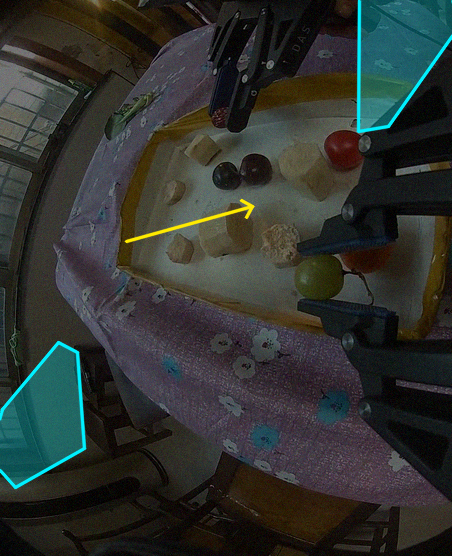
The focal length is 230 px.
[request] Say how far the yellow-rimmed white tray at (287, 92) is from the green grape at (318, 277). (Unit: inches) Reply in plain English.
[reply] The green grape at (318, 277) lies at a distance from the yellow-rimmed white tray at (287, 92) of about 6.7 inches.
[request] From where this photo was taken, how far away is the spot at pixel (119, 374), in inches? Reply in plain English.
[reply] The depth at the spot at pixel (119, 374) is 29.5 inches.
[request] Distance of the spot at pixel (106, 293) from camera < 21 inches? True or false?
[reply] true
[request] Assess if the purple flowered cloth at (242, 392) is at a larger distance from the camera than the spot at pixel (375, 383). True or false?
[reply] true
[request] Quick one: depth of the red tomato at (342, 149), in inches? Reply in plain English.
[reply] The depth at the red tomato at (342, 149) is 4.9 inches.
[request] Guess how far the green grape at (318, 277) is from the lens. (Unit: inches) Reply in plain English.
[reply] The camera is separated from the green grape at (318, 277) by 3.9 inches.
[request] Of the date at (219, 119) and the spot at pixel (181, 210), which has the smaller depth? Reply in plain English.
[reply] Looking at the date at (219, 119) and the spot at pixel (181, 210), the camera sits closer to the date at (219, 119).
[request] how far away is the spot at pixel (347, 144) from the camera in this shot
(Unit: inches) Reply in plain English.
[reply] The depth of the spot at pixel (347, 144) is 4.8 inches.
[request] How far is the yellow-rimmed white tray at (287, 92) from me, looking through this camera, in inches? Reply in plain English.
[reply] The yellow-rimmed white tray at (287, 92) is at a depth of 5.8 inches.
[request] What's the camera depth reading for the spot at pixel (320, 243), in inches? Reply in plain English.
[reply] Seen from the camera, the spot at pixel (320, 243) lies at a depth of 3.6 inches.
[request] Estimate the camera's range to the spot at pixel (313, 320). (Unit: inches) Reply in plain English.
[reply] Judging by eye, the spot at pixel (313, 320) is 5.1 inches from the camera.
